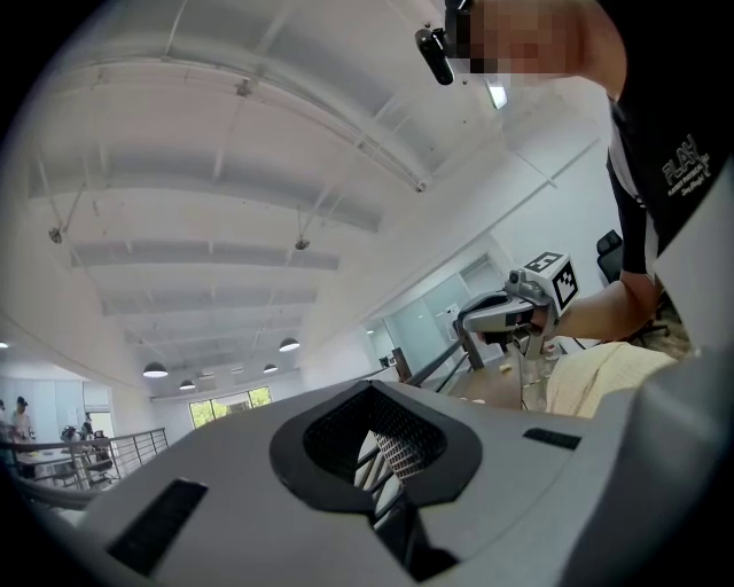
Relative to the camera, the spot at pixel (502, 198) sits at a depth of 1.89 m.
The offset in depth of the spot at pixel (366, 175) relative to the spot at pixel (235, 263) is -0.38 m.
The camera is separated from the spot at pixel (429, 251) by 2.79 m.
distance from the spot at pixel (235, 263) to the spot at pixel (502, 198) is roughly 4.47 m
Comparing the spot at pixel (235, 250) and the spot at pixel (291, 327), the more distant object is the spot at pixel (291, 327).
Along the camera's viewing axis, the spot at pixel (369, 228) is 3.31 m out.
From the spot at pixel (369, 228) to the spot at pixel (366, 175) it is 1.10 m.
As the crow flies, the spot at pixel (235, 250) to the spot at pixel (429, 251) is 3.46 m.
